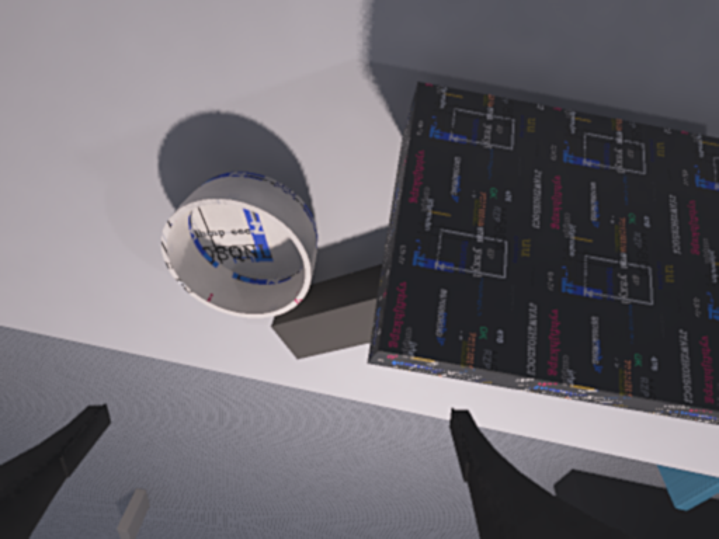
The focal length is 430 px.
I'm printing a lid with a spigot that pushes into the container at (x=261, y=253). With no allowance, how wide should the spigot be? 82 millimetres
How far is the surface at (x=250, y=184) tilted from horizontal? 86°
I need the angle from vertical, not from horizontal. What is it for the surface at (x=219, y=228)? 90°
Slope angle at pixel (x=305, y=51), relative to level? 0°
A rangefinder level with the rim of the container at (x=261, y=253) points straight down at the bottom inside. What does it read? 33 millimetres
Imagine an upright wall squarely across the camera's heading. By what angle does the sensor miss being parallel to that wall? 50°
